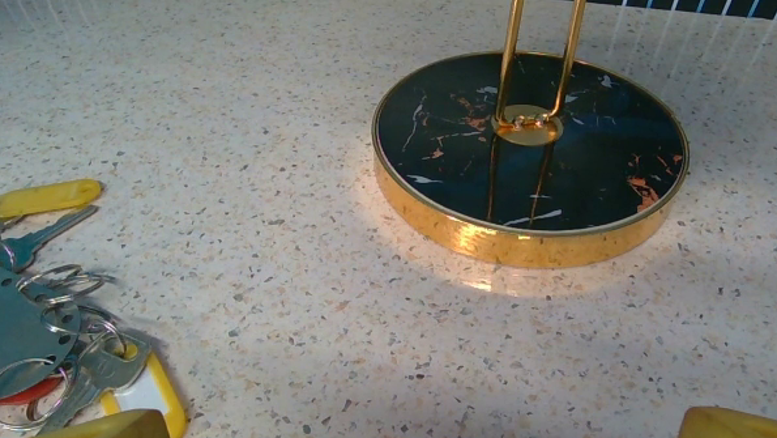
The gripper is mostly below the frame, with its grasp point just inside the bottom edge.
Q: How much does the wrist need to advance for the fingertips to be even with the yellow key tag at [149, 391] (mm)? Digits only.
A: 70
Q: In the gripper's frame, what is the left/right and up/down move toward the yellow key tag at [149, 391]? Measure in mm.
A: left 96 and down 54
